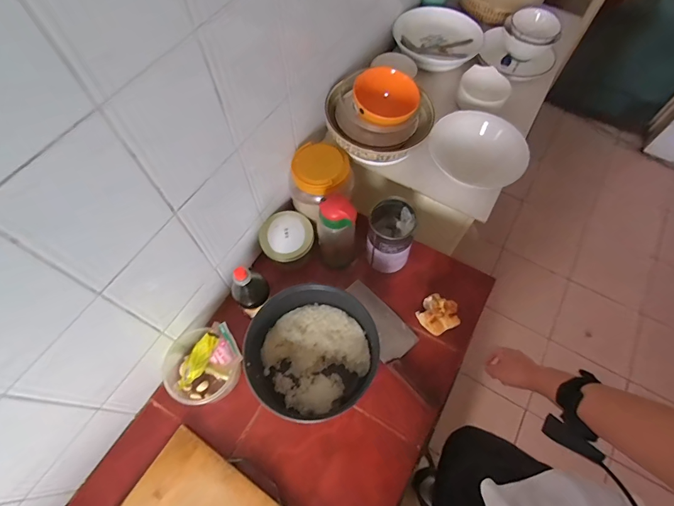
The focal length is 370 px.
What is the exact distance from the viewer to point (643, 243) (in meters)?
1.458

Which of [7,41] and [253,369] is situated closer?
[7,41]

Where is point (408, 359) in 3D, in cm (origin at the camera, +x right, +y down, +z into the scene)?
(14.3, 21.4, 73.9)

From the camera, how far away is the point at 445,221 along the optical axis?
100.6 cm

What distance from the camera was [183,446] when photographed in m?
0.665

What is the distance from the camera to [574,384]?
1.599 ft

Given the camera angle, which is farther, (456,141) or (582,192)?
(582,192)

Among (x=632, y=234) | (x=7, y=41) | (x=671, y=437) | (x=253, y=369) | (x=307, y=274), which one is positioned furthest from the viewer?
(x=632, y=234)

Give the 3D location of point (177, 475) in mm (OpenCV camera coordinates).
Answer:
(-282, 393, 651)

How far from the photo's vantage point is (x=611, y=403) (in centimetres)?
43.0

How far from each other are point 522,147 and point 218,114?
57.6 cm

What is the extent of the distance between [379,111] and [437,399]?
58.0 cm

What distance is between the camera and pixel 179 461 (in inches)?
25.92

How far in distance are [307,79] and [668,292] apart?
5.040ft

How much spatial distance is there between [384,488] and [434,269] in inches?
17.62

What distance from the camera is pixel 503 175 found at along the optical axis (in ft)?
2.423

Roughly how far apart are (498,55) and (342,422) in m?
0.935

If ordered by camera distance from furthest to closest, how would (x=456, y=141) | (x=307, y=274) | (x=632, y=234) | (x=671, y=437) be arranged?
(x=632, y=234)
(x=307, y=274)
(x=456, y=141)
(x=671, y=437)

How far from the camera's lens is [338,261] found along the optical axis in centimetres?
82.6

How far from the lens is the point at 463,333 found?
0.774 metres

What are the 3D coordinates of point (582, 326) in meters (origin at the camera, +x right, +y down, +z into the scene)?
(0.922, 0.275, 1.381)

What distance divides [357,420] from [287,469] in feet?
0.495

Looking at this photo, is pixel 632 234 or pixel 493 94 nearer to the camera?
pixel 493 94
